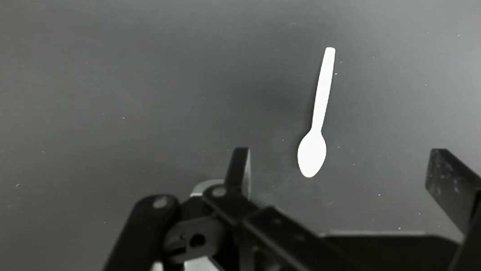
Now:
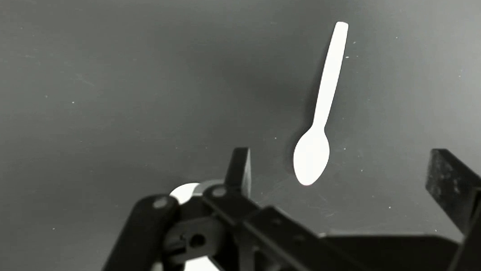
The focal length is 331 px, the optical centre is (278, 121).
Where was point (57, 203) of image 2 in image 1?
[107, 199]
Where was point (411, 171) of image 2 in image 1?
[394, 164]
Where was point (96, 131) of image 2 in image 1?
[140, 138]
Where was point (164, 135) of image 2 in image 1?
[193, 140]
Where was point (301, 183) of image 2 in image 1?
[305, 176]
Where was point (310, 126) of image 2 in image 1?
[309, 129]
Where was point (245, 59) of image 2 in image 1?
[256, 78]
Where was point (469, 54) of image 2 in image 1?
[433, 67]
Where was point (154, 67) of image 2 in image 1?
[186, 86]
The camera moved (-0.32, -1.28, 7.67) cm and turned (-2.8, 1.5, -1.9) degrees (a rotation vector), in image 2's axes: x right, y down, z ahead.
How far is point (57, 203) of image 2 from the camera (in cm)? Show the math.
Match in image 1: (107, 199)
Lens distortion: small
With the camera's turn undone = (107, 199) rotated by (2.8, -1.5, 1.9) degrees = (95, 177)
Disparity in x = 95 - 57 = 38 px
Pixels from centre = 95 - 278 = -183 px
Depth = (focal length * move right - pixels from centre * move ahead) / disparity = (331 * (-0.32) - (-183) * 7.67) / 38 = (-105.92 - (-1403.61)) / 38 = 1297.69 / 38 = 34.1 cm
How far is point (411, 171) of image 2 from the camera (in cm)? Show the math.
Match in image 1: (394, 164)
Lens distortion: small
With the camera's turn undone = (394, 164) rotated by (2.8, -1.5, 1.9) degrees = (383, 151)
Disparity in x = 383 - 411 = -28 px
Pixels from centre = 383 - 278 = 105 px
Depth = (focal length * move right - pixels from centre * move ahead) / disparity = (331 * (-0.32) - 105 * 7.67) / (-28) = (-105.92 - 805.35) / (-28) = -911.27 / (-28) = 32.5 cm
